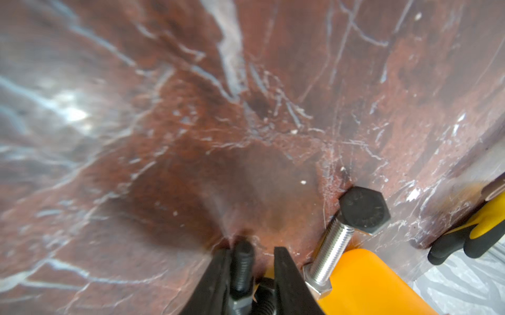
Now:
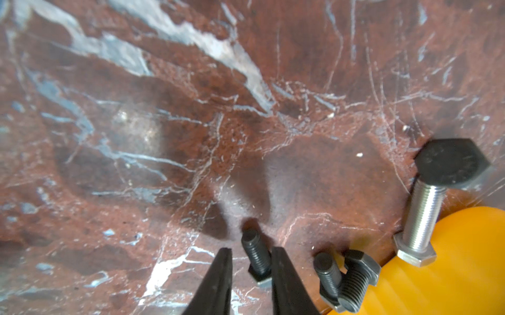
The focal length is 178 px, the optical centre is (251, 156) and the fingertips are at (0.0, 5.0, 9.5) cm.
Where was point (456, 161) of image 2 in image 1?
[369, 208]
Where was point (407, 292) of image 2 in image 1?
out of view
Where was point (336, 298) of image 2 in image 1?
out of view
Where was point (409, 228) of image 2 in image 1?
[318, 262]
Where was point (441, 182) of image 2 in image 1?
[356, 224]
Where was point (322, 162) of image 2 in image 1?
[270, 179]
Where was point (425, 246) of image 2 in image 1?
[326, 280]
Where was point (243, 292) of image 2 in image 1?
out of view
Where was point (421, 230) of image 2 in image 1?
[327, 264]
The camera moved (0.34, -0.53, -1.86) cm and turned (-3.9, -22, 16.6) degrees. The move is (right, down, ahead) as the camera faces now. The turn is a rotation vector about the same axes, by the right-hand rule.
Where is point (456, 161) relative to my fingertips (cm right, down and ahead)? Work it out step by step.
Match in image 1: (369, 208)
Lens distortion: small
Without the rotation = (369, 208) rotated by (3.9, 22, -16.6) degrees = (522, 152)
Parallax in x = 522 − 456 = 66 px
Pixels from centre = 522 − 251 = 271 px
Depth = (focal length × move right − pixels from centre × move ahead) ÷ parallax = (178 × 0.34 − 271 × (-1.86)) ÷ 66 = (60.52 − (-504.06)) ÷ 66 = 564.58 ÷ 66 = 8.6 cm
Right of the camera = (x − centre x) × depth ÷ focal length = (456 − 251) × 8.6 ÷ 178 = 9.9 cm
Down from the camera = (y − centre y) × depth ÷ focal length = (161 − 156) × 8.6 ÷ 178 = 0.2 cm
Offset = (right, down, depth) − fingertips = (9.9, 0.2, 8.6) − (0.0, 5.0, 9.5) = (9.9, -4.8, -0.9) cm
If I closed now, would that point be between the fingertips? no
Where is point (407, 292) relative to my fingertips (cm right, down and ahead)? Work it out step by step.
Match in image 1: out of view, so can't triangulate
Estimated depth ≈ 13.3 cm
Right of the camera ≈ 11.8 cm
Down from the camera ≈ 9.6 cm
Offset = (right, down, depth) − fingertips = (11.8, 9.6, 13.3) − (0.0, 5.0, 9.5) = (11.8, 4.6, 3.8) cm
If I closed now, would that point be between the fingertips? no
